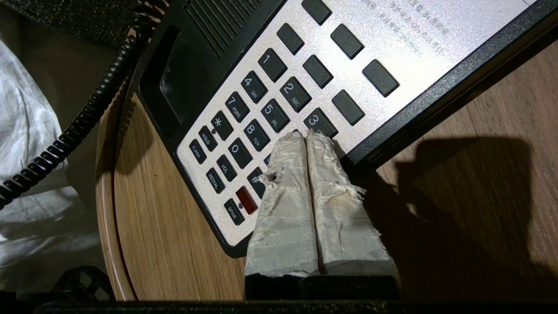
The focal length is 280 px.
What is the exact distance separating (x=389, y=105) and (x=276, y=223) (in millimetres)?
68

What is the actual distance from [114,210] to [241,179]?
0.180m

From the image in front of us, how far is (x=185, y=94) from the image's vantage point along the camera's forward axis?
188 mm

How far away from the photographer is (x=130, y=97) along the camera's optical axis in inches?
9.94

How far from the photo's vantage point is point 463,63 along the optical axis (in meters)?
0.098

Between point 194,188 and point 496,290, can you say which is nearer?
point 496,290

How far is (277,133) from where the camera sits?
140mm

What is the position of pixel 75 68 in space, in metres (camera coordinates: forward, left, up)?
(0.391, 0.287, 0.128)

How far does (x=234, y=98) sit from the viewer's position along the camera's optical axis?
152 mm

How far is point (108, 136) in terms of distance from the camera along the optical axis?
0.865 ft

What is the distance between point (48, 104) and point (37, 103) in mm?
17

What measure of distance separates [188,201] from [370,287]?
0.602 feet

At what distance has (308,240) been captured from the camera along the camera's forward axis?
0.073m

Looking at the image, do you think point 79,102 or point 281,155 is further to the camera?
point 79,102

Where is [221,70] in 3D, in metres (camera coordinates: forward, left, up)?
(0.155, 0.032, 0.049)

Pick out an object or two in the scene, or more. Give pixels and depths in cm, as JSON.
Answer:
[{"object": "keys", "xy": [273, 116], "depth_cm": 13.9}]

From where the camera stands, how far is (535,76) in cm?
12.7

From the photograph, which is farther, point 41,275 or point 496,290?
point 41,275
